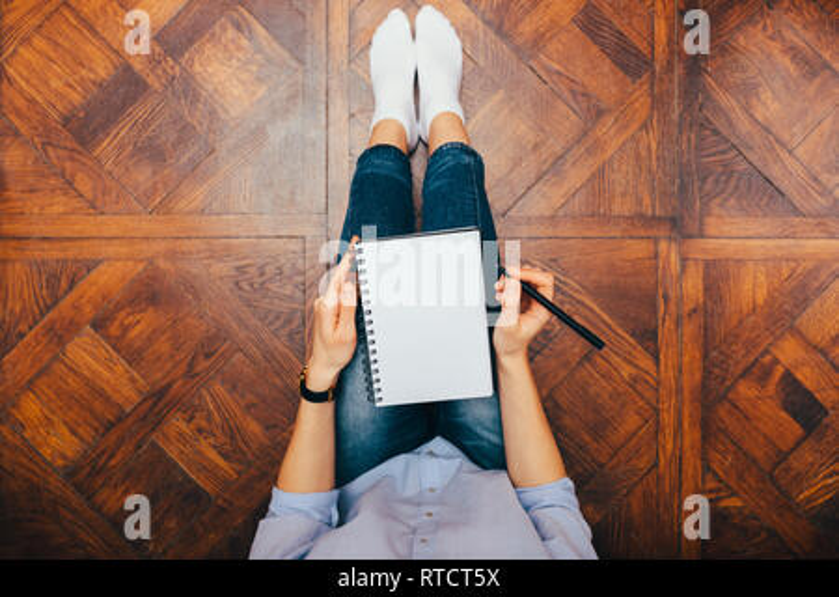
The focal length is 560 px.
**Question:** I'd like the distance from the camera to the spiral notebook. Use centimeters.
**Answer:** 74.0 cm

**Question:** Determine the distance from the black pen at (560, 314) to the point at (385, 51). Use centimeters.
**Answer:** 57.5 cm

**Question:** So how far is the spiral notebook at (424, 318) from the point at (830, 19) (centimeters)?
**Answer:** 96.7 cm

**Question:** Which is the closer of the two, the black pen or the point at (545, 21)?
**Answer:** the black pen

**Question:** Tell me the distance from the camera to the point at (830, 19). Use centimeters.
**Answer:** 103.1 cm

**Question:** Quick check: how far is the point at (450, 215) from the point at (545, 21) (centimeters)?
**Answer:** 46.2 cm

